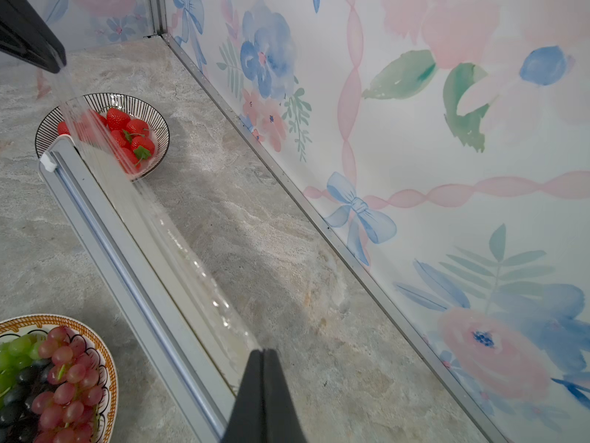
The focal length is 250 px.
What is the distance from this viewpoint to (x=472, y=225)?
1.122 feet

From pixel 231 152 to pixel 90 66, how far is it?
356 mm

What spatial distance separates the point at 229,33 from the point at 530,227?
55.9 centimetres

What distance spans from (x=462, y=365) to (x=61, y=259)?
65.3 cm

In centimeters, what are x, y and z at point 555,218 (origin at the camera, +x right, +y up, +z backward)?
(26.5, 0.3, -28.6)

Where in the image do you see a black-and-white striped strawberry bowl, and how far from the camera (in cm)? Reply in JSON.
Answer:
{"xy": [156, 130], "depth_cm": 44.8}

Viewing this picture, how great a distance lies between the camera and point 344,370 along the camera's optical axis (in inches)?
15.53

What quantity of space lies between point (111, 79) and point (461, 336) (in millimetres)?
804

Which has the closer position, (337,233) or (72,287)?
(72,287)

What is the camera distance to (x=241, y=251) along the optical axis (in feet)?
1.39

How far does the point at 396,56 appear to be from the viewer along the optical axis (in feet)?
1.03

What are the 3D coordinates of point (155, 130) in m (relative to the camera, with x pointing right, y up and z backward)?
(-0.268, 0.163, -0.449)

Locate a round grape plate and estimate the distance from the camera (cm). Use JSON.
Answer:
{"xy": [18, 321], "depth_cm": 25.6}

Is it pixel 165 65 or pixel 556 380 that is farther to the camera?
pixel 165 65

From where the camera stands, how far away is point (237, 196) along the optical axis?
1.534ft

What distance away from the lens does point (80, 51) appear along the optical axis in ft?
1.65

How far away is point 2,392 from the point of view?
22.7cm

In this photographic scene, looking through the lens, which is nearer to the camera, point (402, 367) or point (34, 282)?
point (34, 282)

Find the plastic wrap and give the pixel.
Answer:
(202,276)

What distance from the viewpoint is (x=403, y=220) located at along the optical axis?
0.41 m
